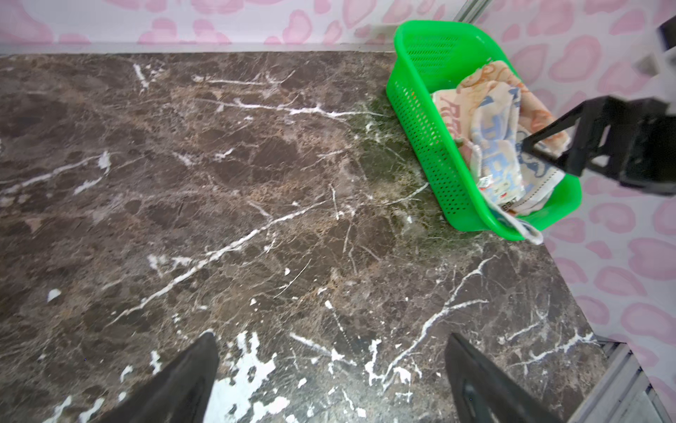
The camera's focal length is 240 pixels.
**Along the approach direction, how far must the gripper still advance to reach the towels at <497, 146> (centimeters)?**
About 30.0 cm.

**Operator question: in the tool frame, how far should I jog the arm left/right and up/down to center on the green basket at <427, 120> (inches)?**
It's 6.4 in to the right and 1.5 in up in the gripper's frame.

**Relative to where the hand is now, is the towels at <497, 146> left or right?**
The answer is right.

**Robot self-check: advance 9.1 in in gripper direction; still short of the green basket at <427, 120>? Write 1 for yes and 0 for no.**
1

